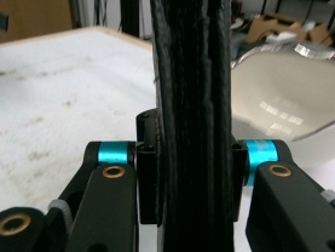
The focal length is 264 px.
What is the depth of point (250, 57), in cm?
29.0
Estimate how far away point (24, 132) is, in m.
0.32
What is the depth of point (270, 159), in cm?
8.6
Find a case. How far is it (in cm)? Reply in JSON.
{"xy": [192, 73], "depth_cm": 7.0}
